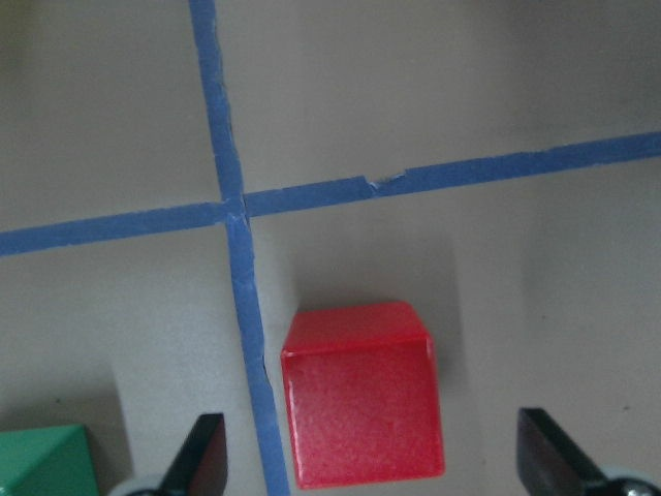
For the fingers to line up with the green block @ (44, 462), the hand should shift 120 mm left.
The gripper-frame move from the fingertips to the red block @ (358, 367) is 3 mm left, 21 mm up and 6 mm back.
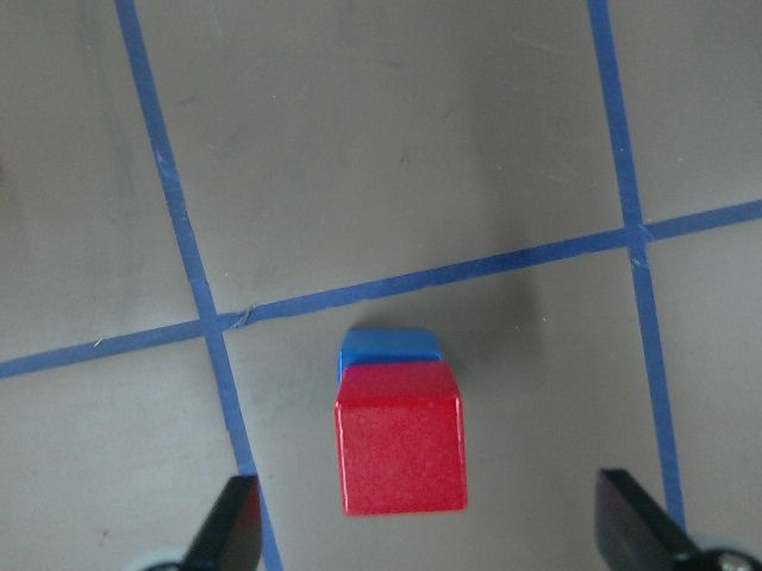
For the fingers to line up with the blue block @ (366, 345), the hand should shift 21 mm left.
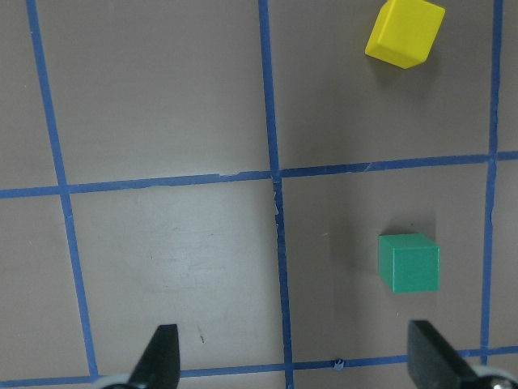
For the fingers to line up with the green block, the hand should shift 137 mm right.
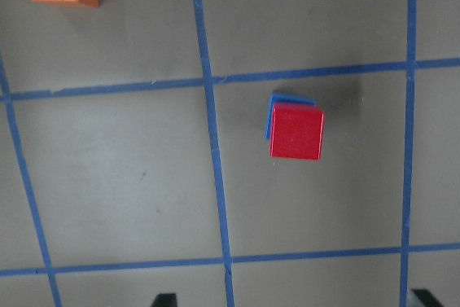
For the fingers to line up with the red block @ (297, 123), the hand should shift 21 mm right.
